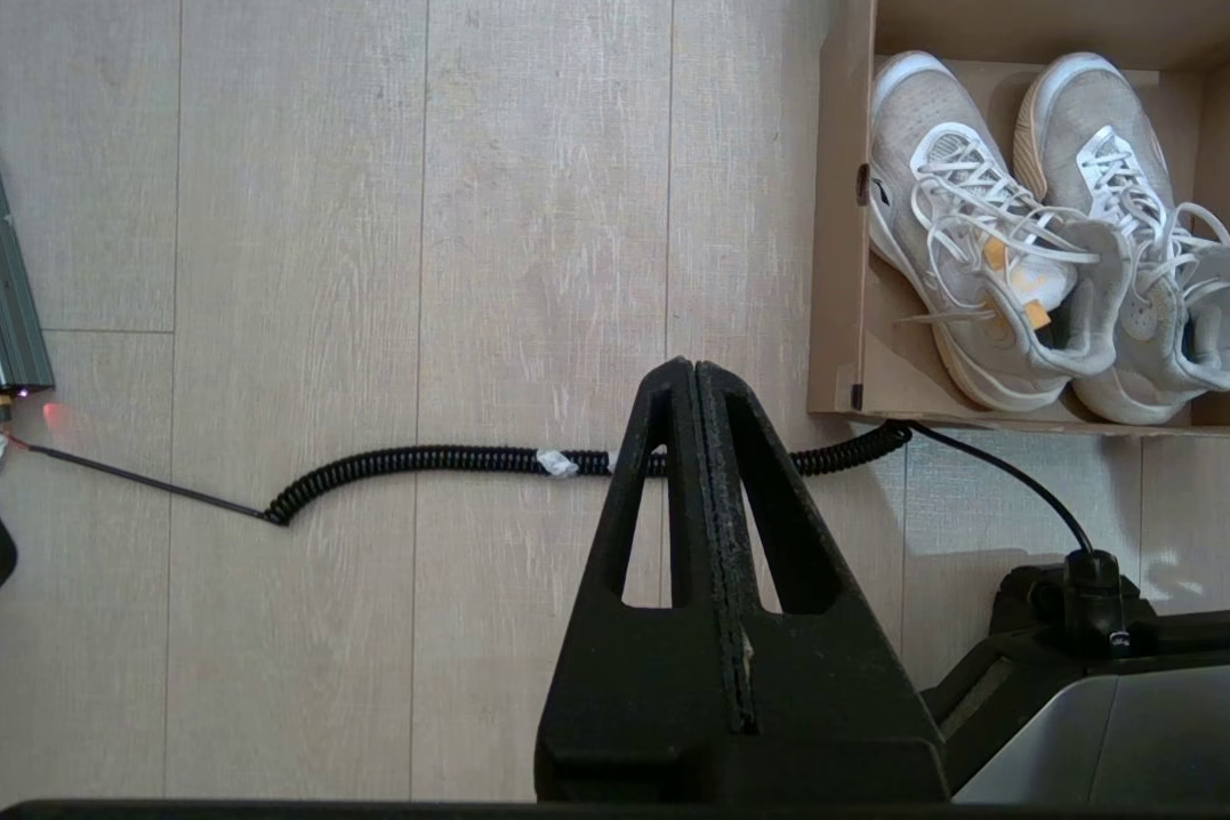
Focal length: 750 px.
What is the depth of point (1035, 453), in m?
0.645
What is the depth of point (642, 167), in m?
0.644
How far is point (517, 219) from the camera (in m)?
0.640
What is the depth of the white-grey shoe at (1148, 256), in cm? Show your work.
Physical span ≈ 28.1 cm
Endpoints: (1092, 53), (1189, 400)
Span in pixels = √((1189 - 1092)² + (400 - 53)²) = 360 px
Distance = focal length · physical span / span in pixels = 750 · 28.1 / 360 = 58.5 cm
